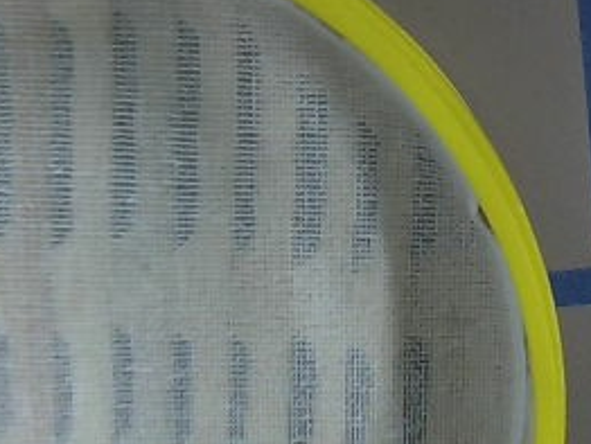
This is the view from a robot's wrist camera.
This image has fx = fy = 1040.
point <186, 43> distance from lens	23 cm
sensor-to-point <159, 86> distance	23 cm
point <404, 305> z-depth	24 cm
point <249, 273> distance from lens	24 cm
point <377, 280> z distance from camera	24 cm
point <197, 393> z-depth	25 cm
true distance point <404, 305> to point <197, 393>	5 cm
